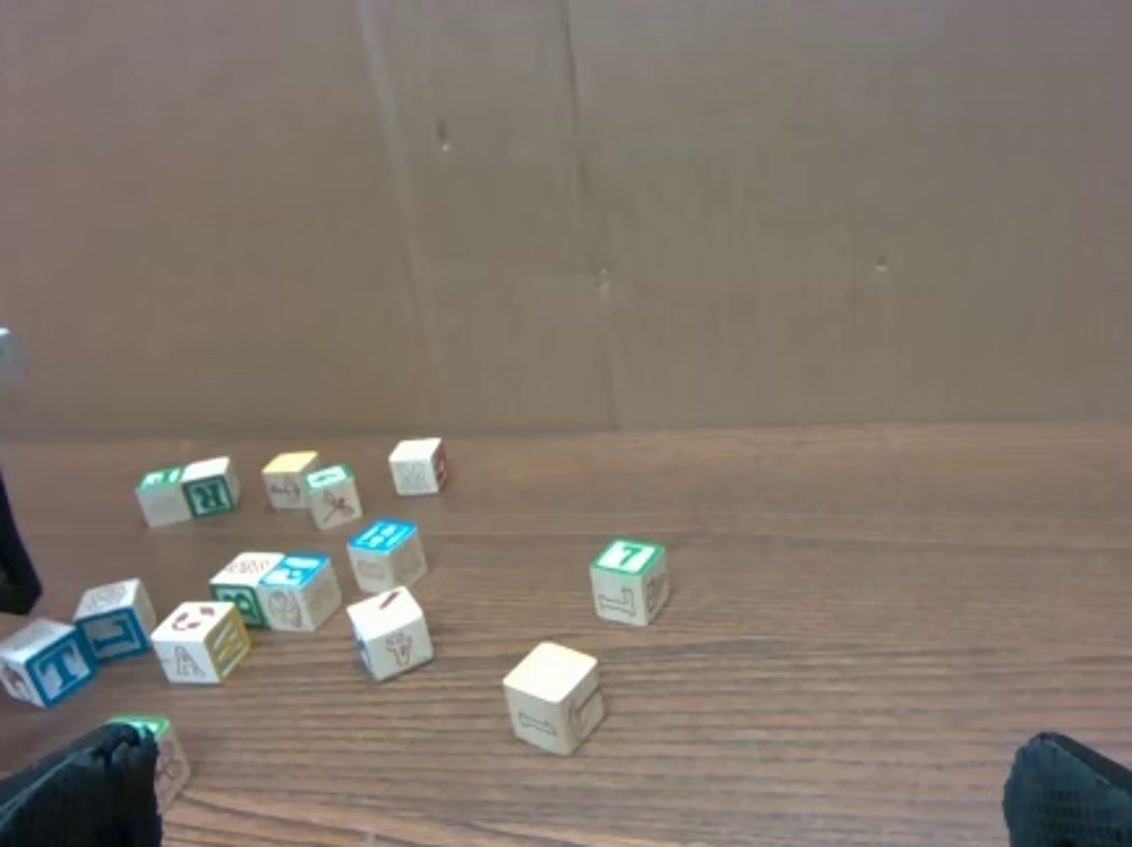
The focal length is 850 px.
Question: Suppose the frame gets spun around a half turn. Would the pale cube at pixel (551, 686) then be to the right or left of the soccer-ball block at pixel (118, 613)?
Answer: Left

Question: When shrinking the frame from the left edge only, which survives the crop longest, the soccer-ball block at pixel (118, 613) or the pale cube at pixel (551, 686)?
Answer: The pale cube

